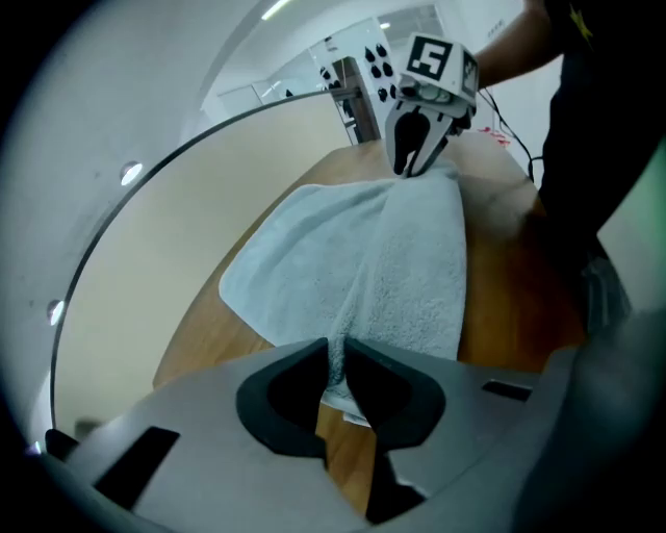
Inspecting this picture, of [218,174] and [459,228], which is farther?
[218,174]

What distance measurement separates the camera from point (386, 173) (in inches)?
11.53

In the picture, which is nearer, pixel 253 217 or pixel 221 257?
pixel 221 257

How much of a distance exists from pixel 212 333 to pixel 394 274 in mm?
280

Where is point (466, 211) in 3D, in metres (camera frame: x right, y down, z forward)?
(0.169, -0.068, 0.163)

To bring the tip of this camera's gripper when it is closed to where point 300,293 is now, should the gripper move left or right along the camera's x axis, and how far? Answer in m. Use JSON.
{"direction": "left", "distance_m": 0.050}

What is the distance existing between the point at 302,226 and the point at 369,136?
1.254m

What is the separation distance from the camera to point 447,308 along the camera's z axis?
0.098 m

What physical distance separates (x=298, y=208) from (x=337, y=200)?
91mm

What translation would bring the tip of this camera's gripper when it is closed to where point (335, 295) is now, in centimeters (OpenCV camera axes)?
(-0.9, -2.1, 5.1)

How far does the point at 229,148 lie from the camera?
304mm

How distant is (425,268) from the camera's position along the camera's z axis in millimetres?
116

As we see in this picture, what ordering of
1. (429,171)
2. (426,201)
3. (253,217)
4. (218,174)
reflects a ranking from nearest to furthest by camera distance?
1. (426,201)
2. (429,171)
3. (218,174)
4. (253,217)

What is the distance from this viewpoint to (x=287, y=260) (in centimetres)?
22.5

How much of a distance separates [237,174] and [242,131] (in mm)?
130

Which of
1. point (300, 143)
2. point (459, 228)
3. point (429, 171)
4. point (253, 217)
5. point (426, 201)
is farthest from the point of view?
point (300, 143)

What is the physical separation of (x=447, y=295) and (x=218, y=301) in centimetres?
34.0

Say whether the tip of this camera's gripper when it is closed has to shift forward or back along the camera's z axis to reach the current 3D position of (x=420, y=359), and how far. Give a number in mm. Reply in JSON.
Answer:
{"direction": "back", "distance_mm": 48}

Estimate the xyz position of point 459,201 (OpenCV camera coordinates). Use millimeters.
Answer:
(136, -69, 140)

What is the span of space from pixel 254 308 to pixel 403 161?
12.08 inches

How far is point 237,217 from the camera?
0.365m

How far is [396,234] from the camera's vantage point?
5.49 inches

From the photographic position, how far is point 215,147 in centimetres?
27.7

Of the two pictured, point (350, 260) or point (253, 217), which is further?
point (253, 217)

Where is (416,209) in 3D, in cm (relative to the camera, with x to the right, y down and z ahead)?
(8.3, -5.6, 14.6)

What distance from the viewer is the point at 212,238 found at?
0.323 meters

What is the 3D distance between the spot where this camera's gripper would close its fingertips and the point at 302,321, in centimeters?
6.5
